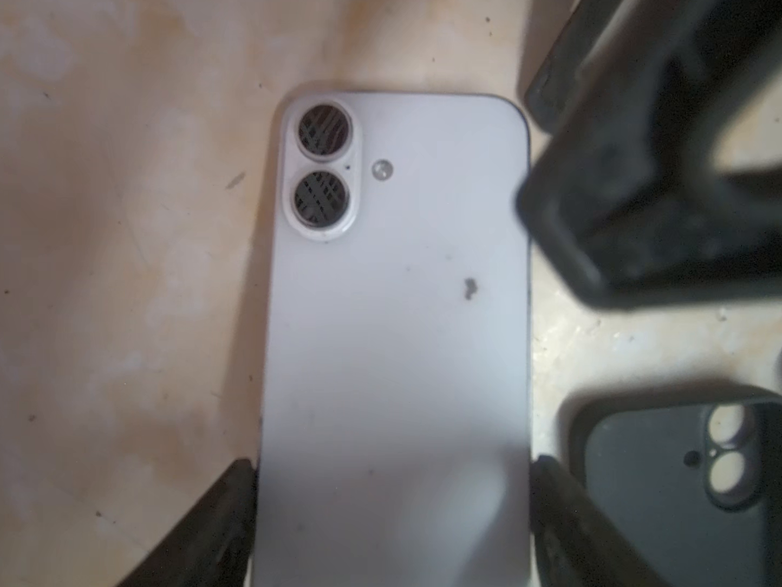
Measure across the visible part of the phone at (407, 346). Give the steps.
True size ≈ 6.9 cm
Opposite edges: (266, 346), (528, 346)
Size in pixels = 528 − 266 = 262 px
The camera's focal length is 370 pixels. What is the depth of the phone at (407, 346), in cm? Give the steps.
Distance from the camera = focal length × true size / size in pixels = 370 × 6.9 / 262 = 9.7 cm
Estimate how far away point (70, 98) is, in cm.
10.5
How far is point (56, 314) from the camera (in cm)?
10.9
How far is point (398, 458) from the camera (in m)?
0.093
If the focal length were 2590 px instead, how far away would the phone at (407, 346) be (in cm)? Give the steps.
Distance from the camera = focal length × true size / size in pixels = 2590 × 6.9 / 262 = 68.2 cm
